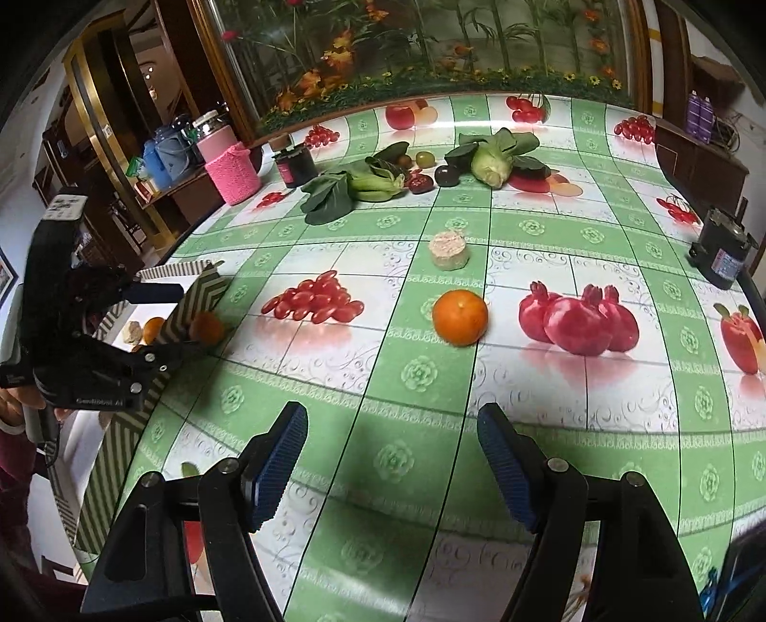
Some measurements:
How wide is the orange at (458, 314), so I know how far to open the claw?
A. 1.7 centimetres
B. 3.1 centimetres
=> B. 3.1 centimetres
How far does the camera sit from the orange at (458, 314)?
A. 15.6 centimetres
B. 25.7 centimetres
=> A. 15.6 centimetres
